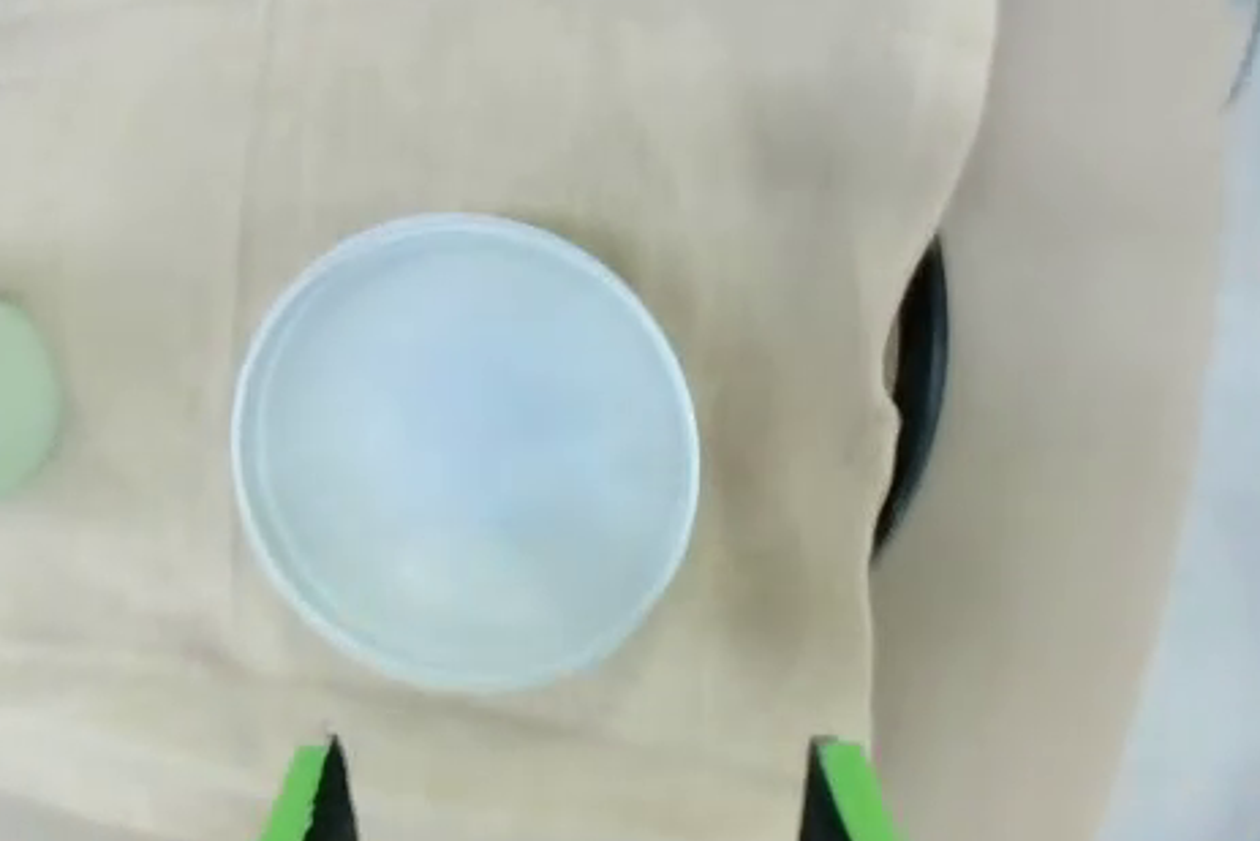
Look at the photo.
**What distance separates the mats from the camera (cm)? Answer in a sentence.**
Its depth is about 23.3 cm.

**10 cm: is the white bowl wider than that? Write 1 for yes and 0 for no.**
1

